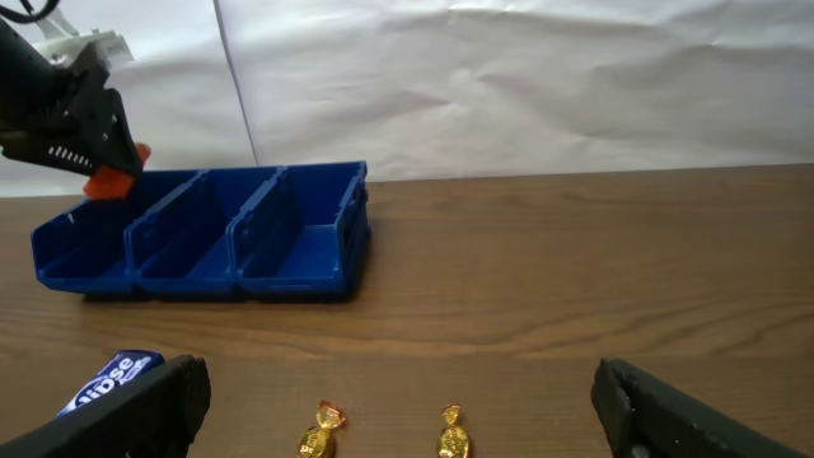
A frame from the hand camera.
Question: If the goal is to widen the gap to the blue pack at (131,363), should the gripper travel up or down in the image?
Answer: up

Question: can you tell me if the blue pack is down or up from the blue tray at (185,218) in the picture?
Answer: down

Question: Is the gripper situated to the left of the blue pack? Yes or no?
Answer: no

Question: Which lateral direction in the image, right or left, should the blue tray at (185,218) be shifted to align with the gripper?
Answer: right

